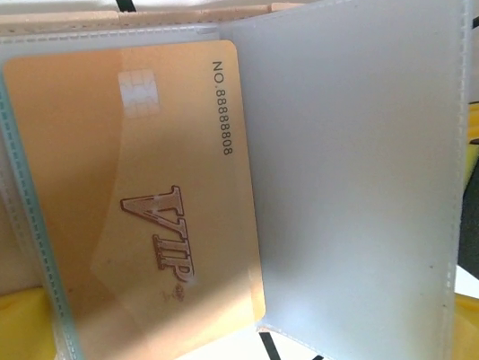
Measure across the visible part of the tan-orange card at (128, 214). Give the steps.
Physical size ≈ 5.4 cm
Edges: (47, 224), (252, 200)
Size in pixels = √((252 − 47)² + (224 − 200)²) = 206 px
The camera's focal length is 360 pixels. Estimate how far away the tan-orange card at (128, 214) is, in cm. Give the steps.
Distance from the camera = focal length × physical size / size in pixels = 360 × 5.4 / 206 = 9.4 cm
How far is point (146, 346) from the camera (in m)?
0.098
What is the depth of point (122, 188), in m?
0.085
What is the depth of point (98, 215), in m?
0.084
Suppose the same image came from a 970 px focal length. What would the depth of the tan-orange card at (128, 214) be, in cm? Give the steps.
Distance from the camera = focal length × physical size / size in pixels = 970 × 5.4 / 206 = 25.4 cm
